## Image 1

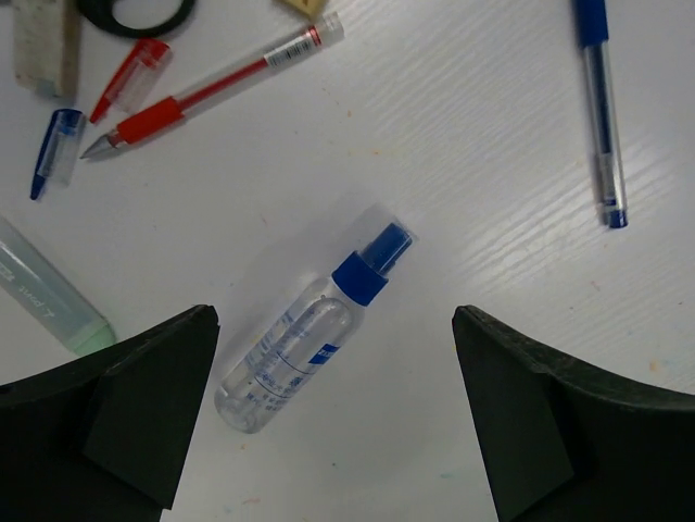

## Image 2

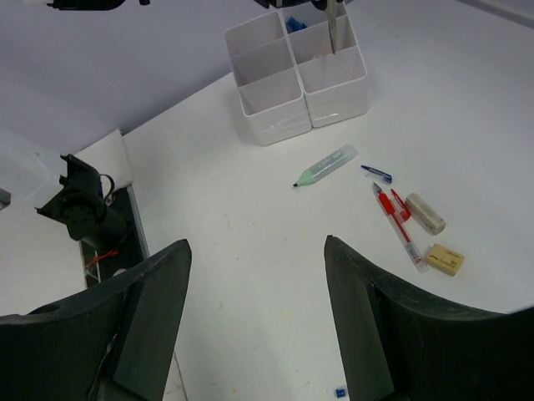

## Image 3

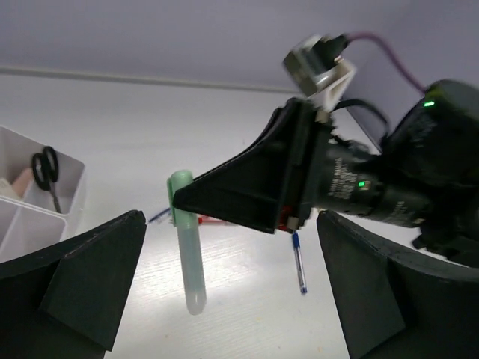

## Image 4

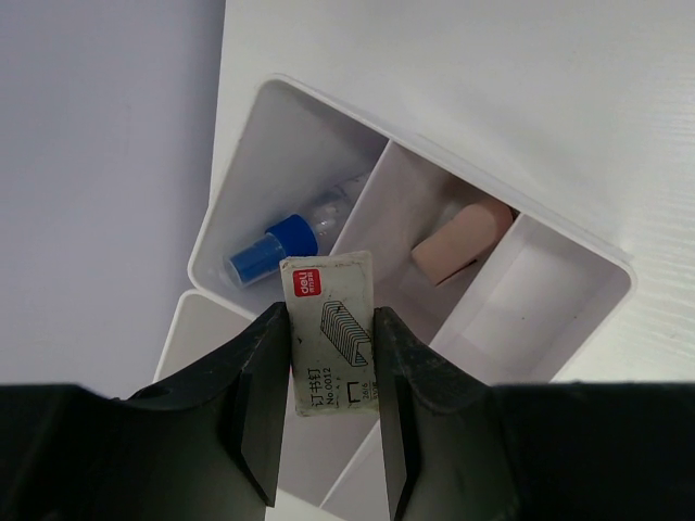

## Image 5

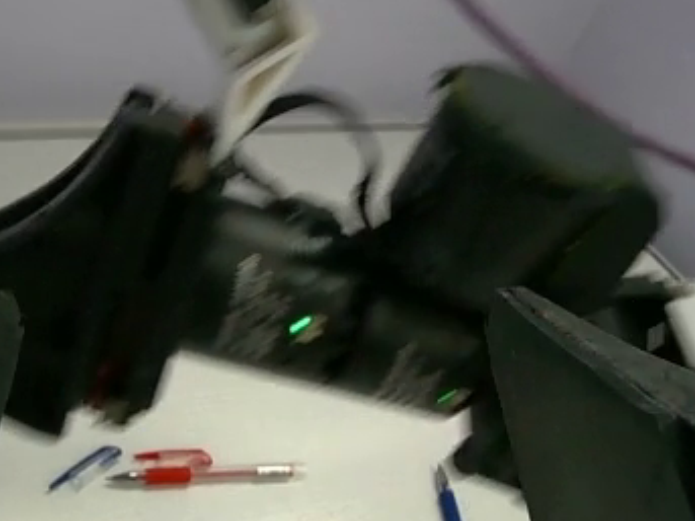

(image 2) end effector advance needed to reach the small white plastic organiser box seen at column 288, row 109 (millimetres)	340
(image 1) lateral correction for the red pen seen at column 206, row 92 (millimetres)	59 to the left
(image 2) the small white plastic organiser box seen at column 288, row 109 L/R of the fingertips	right
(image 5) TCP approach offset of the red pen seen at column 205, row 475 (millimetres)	113
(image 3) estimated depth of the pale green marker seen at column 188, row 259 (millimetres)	236
